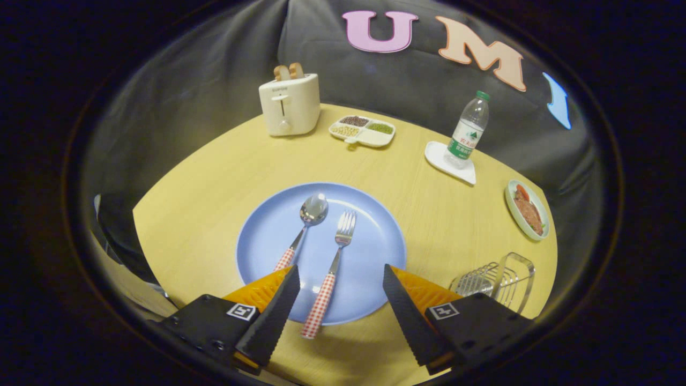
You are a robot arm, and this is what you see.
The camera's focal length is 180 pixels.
### Report the depth value at the spot at pixel (294, 249). Give it in inches.
Approx. 8.1 inches

### Hey, which is nearer the camera, the white coaster @ (439, 162) or the wooden table @ (214, 177)?
The wooden table

### I want to know how far the wooden table @ (214, 177) is from the spot at pixel (239, 259). Give it in inches.
Approx. 10.2 inches

### Camera-to-spot at pixel (258, 237) range (inches)?
Approx. 8.5 inches

### What depth does the camera see the spot at pixel (333, 287) at (inches)?
Approx. 6.9 inches

### Distance of the spot at pixel (442, 162) from the lens (inches)?
Approx. 14.8 inches

### Guess how far the spot at pixel (211, 282) is from the lens. Give it in inches.
Approx. 6.8 inches

### Tell me how far into the scene the spot at pixel (239, 259) sits, measured from the camera. Give it in inches.
Approx. 6.9 inches

